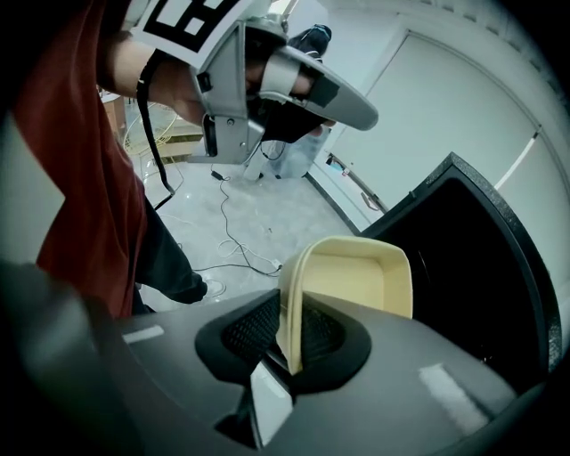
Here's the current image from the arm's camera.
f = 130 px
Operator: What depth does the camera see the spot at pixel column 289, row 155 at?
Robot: About 1.46 m
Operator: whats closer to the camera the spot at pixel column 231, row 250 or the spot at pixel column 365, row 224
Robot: The spot at pixel column 231, row 250
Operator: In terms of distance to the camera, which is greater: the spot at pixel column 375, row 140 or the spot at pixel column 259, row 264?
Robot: The spot at pixel column 375, row 140
